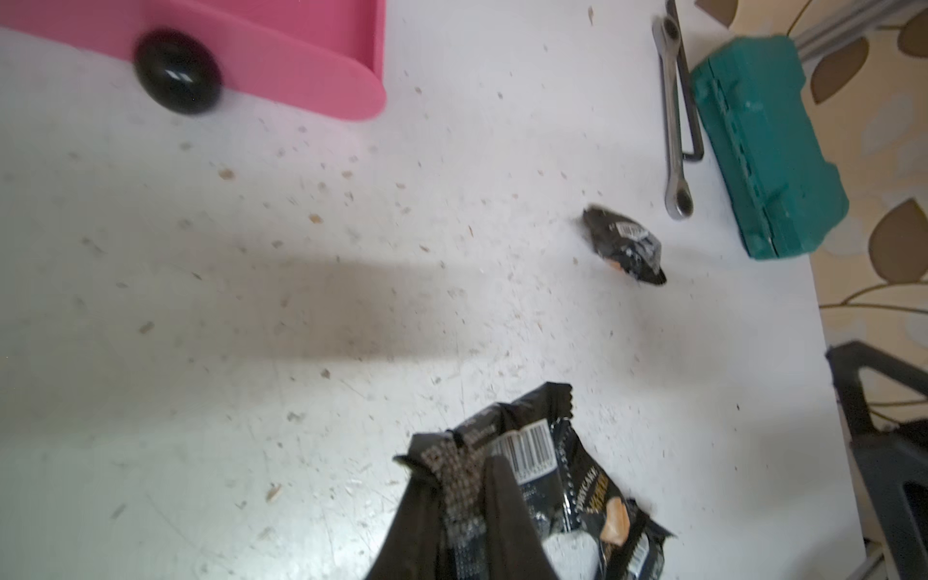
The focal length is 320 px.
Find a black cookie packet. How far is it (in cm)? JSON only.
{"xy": [626, 244], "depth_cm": 25.1}
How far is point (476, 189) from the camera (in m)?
0.233
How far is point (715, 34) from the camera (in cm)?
44.4
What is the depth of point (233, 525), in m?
0.148
